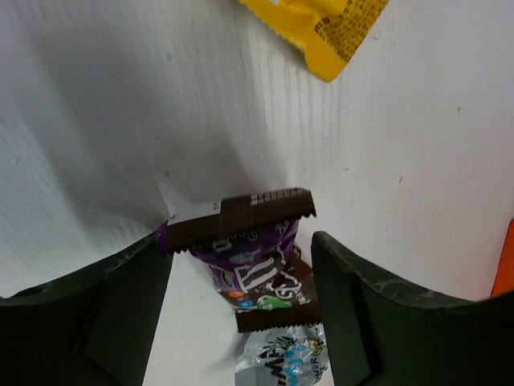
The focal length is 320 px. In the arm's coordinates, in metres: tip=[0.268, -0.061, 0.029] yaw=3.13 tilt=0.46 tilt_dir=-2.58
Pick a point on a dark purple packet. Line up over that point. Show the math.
Dark purple packet: at (257, 265)
Where the gripper would land: (239, 231)
Error right in the image ≈ -0.001 m
Error up in the image ≈ 0.002 m
Image right, in the arm's axes = (cos(yaw), sin(yaw)) = (cos(3.13), sin(3.13)) = (-1.000, 0.012)
Image up, in the arm's axes = (-sin(yaw), cos(yaw)) = (-0.012, -1.000)
Move = error right × image right + error up × image up = -0.001 × (-1.000, 0.012) + 0.002 × (-0.012, -1.000) = (0.001, -0.002) m
New position = tip + move = (0.268, -0.061) + (0.001, -0.002) = (0.269, -0.063) m
Length of the move = √(0.001² + (-0.002)²) = 0.002 m
Lined up already (within 0.02 m)? 0.002 < 0.02, so yes
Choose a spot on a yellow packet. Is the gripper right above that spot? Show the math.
Yellow packet: at (321, 24)
Where the gripper would land: (239, 231)
Error right in the image ≈ 0.031 m
Error up in the image ≈ 0.086 m
Image right, in the arm's axes = (cos(yaw), sin(yaw)) = (cos(3.13), sin(3.13)) = (-1.000, 0.012)
Image up, in the arm's axes = (-sin(yaw), cos(yaw)) = (-0.012, -1.000)
Move = error right × image right + error up × image up = 0.031 × (-1.000, 0.012) + 0.086 × (-0.012, -1.000) = (-0.032, -0.086) m
New position = tip + move = (0.268, -0.061) + (-0.032, -0.086) = (0.236, -0.147) m
Length of the move = √((-0.032)² + (-0.086)²) = 0.092 m
Lined up (within 0.02 m)? 0.092 ≥ 0.02, so no
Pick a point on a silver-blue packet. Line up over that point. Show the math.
Silver-blue packet: at (285, 358)
Where the gripper would land: (239, 231)
Error right in the image ≈ 0.031 m
Error up in the image ≈ -0.133 m
Image right, in the arm's axes = (cos(yaw), sin(yaw)) = (cos(3.13), sin(3.13)) = (-1.000, 0.012)
Image up, in the arm's axes = (-sin(yaw), cos(yaw)) = (-0.012, -1.000)
Move = error right × image right + error up × image up = 0.031 × (-1.000, 0.012) + (-0.133) × (-0.012, -1.000) = (-0.029, 0.133) m
New position = tip + move = (0.268, -0.061) + (-0.029, 0.133) = (0.239, 0.072) m
Length of the move = √((-0.029)² + 0.133²) = 0.136 m
Lined up already (within 0.02 m)? 0.136 ≥ 0.02, so no
